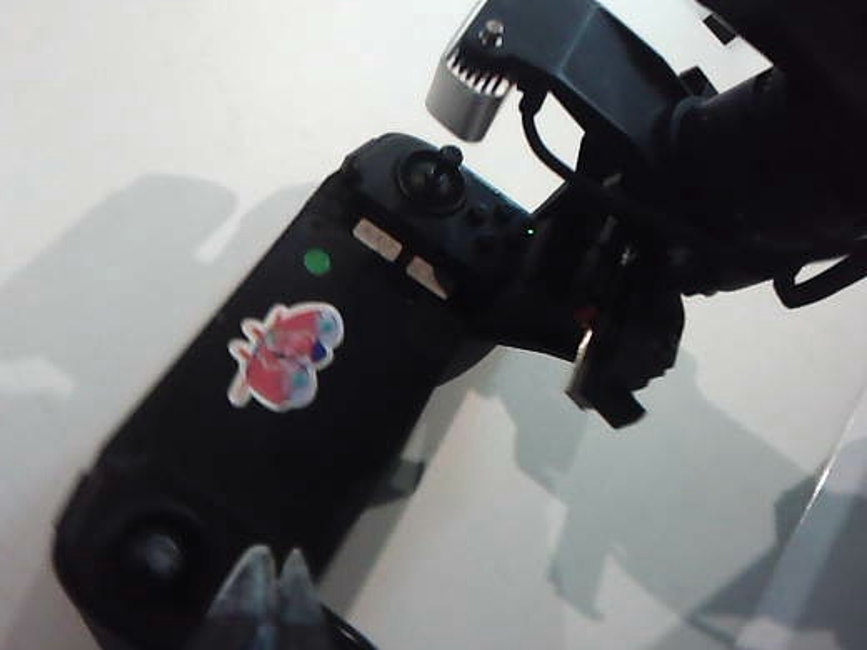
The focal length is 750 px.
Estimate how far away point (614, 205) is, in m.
0.254
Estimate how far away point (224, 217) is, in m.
0.307
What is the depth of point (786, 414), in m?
0.381
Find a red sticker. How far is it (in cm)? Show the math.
Position in the image: (285, 355)
Edges: (283, 412), (287, 306)
Size in the image = sqrt((287 - 283)^2 + (412 - 306)^2) = 106 px
True size: about 3.9 cm
Depth = focal length * true size / size in the image = 750 * 3.9 / 106 = 27.6 cm
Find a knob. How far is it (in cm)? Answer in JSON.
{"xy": [154, 555], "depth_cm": 21.6}
